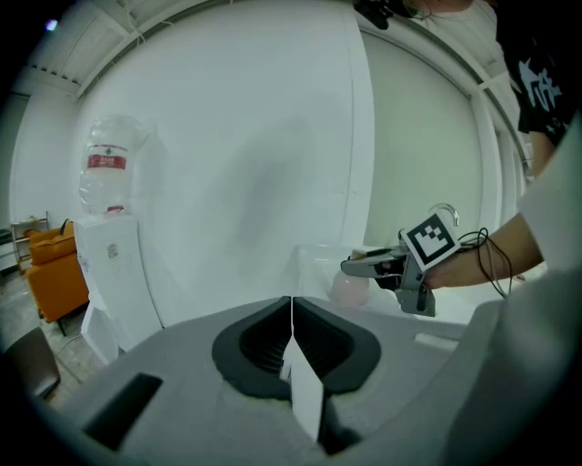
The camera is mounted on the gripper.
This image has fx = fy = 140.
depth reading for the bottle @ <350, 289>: 25 centimetres
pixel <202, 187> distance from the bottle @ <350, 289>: 57 centimetres
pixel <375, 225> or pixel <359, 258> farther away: pixel <375, 225>
